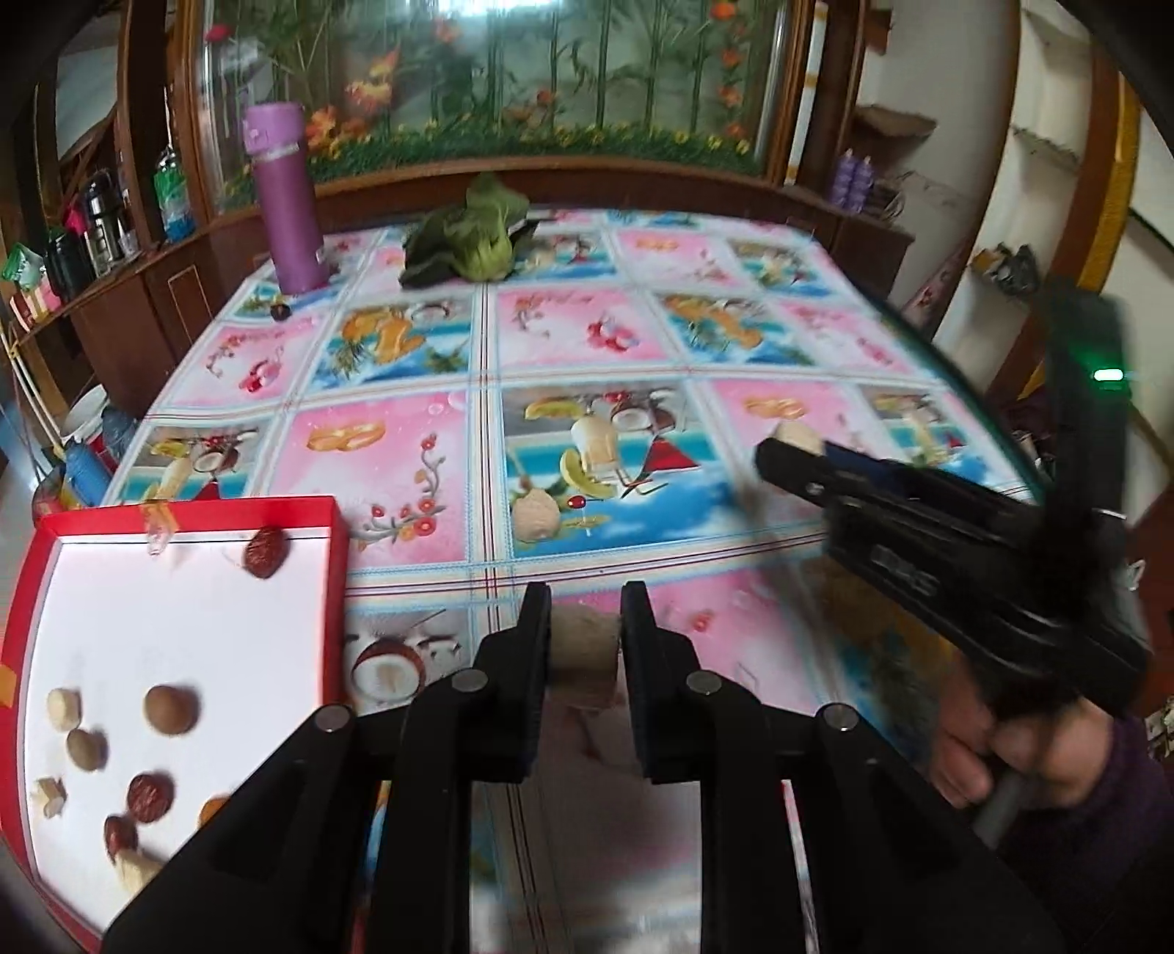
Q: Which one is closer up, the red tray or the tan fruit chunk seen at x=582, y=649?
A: tan fruit chunk
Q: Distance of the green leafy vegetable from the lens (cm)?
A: 35.4
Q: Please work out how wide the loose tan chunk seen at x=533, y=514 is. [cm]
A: 2.2
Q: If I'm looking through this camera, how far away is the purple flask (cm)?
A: 30.8
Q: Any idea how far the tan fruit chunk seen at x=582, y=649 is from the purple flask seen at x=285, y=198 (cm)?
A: 48.2
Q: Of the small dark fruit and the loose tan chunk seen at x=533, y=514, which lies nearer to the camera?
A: loose tan chunk
